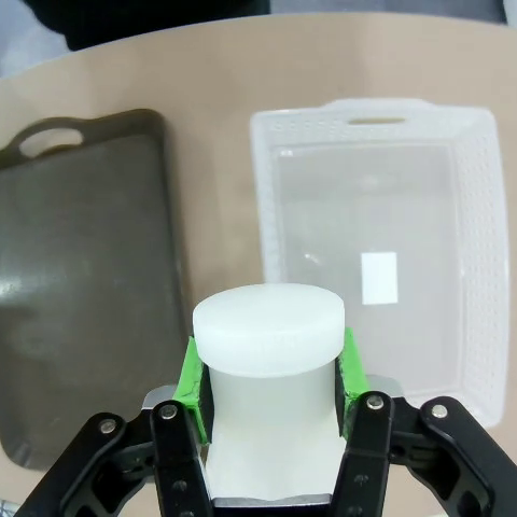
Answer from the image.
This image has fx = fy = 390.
> How long is the white paper label please? Roughly is fine.
51 mm
> Depth of the dark brown tray from the viewer? Roughly is fine.
382 mm
> How long would a straight line from the dark brown tray at (71, 268) to the white paper label at (378, 266) be? Roughly is fine.
321 mm
> From this vantage point, how far off is the white paper label? Roughly is fine.
377 mm
